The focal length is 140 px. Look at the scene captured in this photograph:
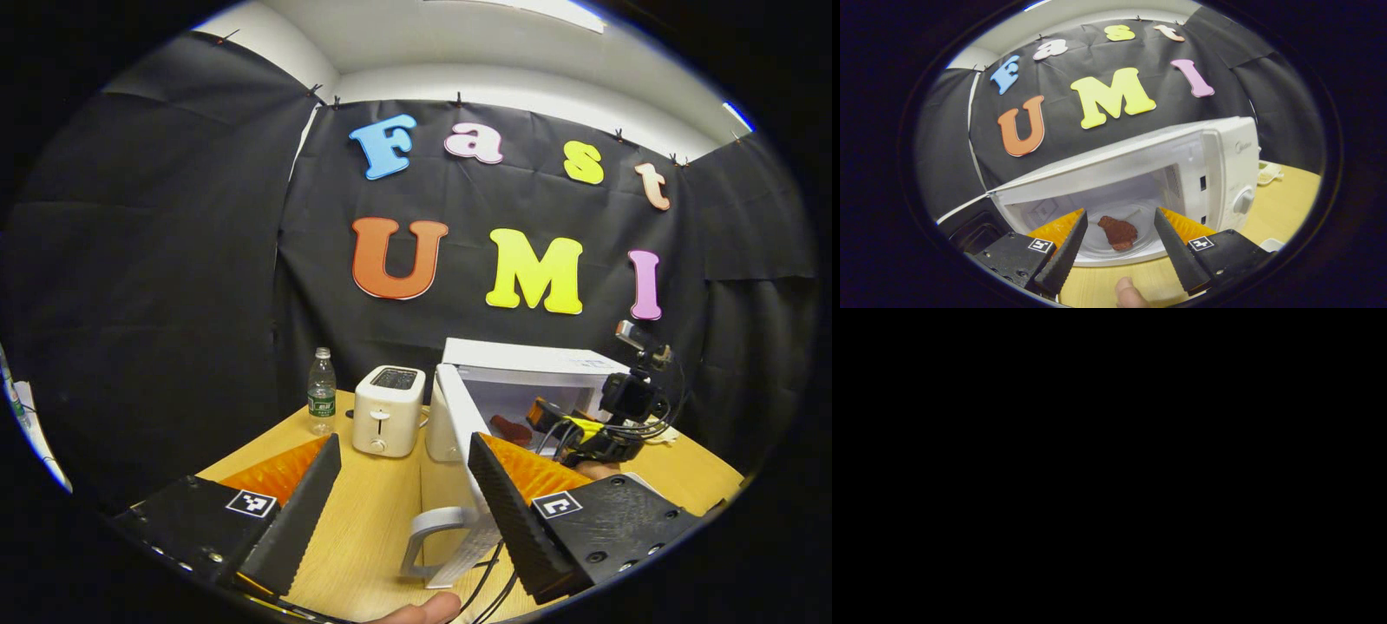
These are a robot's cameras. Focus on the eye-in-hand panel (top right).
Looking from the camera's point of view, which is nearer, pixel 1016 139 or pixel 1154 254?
pixel 1154 254

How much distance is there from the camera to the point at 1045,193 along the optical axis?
14.8 cm

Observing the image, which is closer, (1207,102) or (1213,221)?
(1213,221)

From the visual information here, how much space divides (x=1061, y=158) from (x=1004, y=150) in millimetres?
293

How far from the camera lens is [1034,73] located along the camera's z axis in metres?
0.51

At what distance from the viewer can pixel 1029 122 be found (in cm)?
53.6

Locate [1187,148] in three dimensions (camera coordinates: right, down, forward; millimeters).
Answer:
(84, -11, 143)

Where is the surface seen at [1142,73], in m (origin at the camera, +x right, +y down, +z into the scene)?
(0.142, -0.486, 0.567)

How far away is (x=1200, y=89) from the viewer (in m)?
0.55

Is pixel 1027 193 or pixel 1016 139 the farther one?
pixel 1016 139

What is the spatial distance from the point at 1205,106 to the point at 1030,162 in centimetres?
90.9

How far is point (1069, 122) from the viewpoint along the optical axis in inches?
22.35

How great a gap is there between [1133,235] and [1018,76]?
36.46 inches

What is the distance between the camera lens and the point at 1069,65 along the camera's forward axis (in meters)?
0.56

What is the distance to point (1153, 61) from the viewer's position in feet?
1.82

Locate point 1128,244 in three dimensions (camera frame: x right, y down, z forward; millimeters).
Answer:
(28, 195, 216)

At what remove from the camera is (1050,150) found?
0.55m

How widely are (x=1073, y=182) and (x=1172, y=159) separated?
115 mm

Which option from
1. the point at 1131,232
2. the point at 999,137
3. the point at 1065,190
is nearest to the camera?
the point at 1065,190

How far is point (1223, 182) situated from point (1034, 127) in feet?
2.22

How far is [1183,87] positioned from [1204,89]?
140 millimetres

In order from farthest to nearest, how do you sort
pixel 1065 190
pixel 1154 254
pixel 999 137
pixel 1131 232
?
pixel 999 137 > pixel 1131 232 > pixel 1154 254 > pixel 1065 190

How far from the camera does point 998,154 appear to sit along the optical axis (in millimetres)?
461
